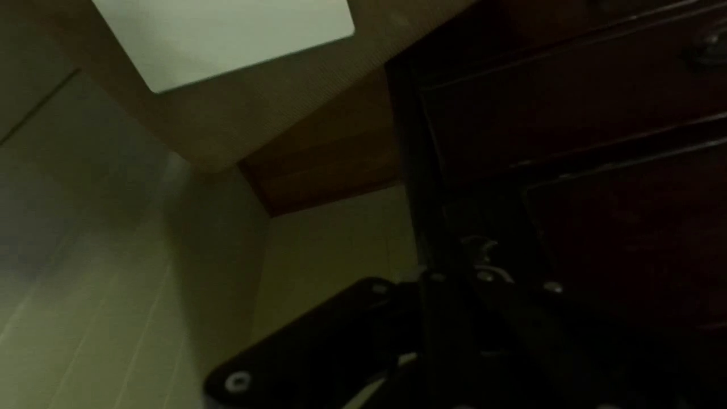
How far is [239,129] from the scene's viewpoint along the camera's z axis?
0.427 m

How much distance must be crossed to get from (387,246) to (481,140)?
0.696 metres

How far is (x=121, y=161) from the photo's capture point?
0.623 m

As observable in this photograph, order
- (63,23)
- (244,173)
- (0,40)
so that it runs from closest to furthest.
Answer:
(63,23) < (0,40) < (244,173)

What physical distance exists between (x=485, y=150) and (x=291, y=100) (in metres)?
0.212

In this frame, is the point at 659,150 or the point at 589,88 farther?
the point at 589,88

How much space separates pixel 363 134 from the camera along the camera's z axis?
95.7 cm

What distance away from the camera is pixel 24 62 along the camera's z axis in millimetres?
501

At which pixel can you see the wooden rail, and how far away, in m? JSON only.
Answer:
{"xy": [485, 218], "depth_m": 0.236}

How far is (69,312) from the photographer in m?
0.490

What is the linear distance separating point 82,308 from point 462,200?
49.4 centimetres

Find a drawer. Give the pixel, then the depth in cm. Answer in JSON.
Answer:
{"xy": [630, 238], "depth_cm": 20.2}

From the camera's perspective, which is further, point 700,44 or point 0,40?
point 0,40

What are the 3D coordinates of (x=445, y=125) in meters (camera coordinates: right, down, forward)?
(0.058, -0.061, 0.308)

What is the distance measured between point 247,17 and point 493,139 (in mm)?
225

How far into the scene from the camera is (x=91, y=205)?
551 millimetres

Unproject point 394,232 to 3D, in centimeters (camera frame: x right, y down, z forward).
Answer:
(6.6, 6.0, 98.7)

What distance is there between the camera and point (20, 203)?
45.7 centimetres

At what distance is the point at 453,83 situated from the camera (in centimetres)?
34.3
